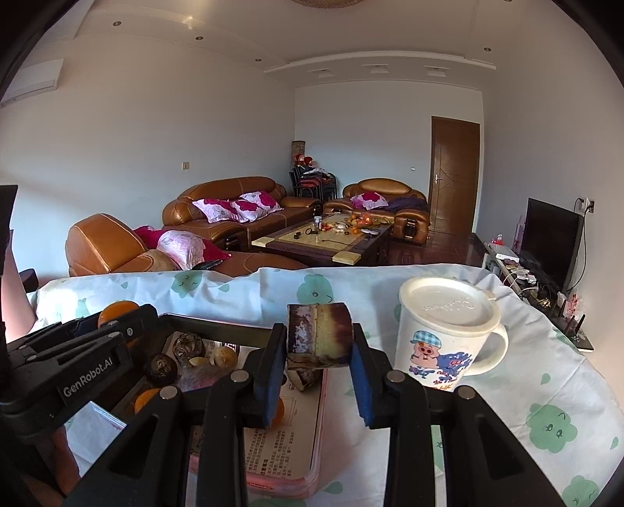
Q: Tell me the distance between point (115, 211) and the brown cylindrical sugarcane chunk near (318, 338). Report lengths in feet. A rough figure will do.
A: The Euclidean distance from point (115, 211) to the brown cylindrical sugarcane chunk near (318, 338) measures 9 feet.
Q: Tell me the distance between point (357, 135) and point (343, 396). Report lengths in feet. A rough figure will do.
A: The Euclidean distance from point (357, 135) to point (343, 396) measures 15 feet.
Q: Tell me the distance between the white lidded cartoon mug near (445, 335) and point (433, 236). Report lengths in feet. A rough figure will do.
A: The Euclidean distance from the white lidded cartoon mug near (445, 335) to point (433, 236) measures 13 feet.
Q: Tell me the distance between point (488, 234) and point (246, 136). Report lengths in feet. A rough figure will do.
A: The Euclidean distance from point (488, 234) to point (246, 136) measures 13 feet.
